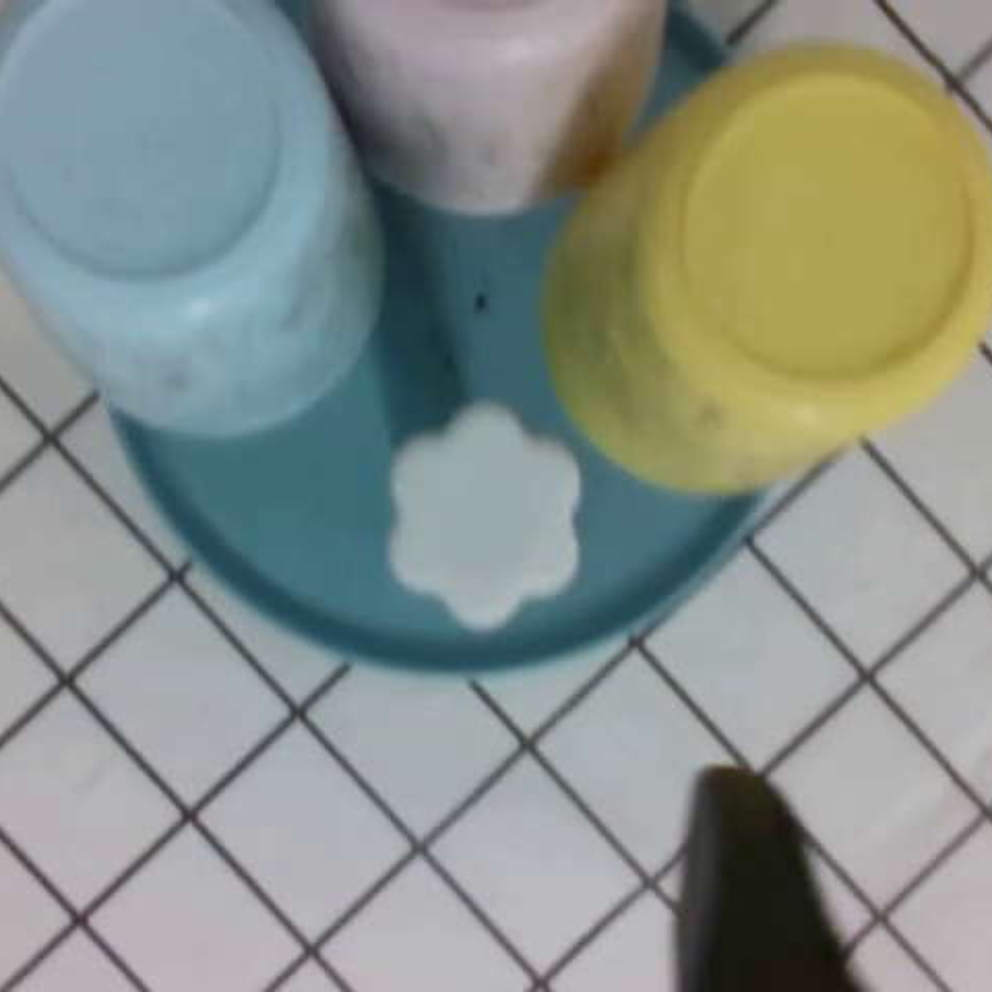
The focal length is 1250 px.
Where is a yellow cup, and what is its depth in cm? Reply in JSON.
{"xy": [776, 280], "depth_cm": 20.5}
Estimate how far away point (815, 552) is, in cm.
34.3
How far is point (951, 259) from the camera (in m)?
0.206
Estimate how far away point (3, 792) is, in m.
0.344
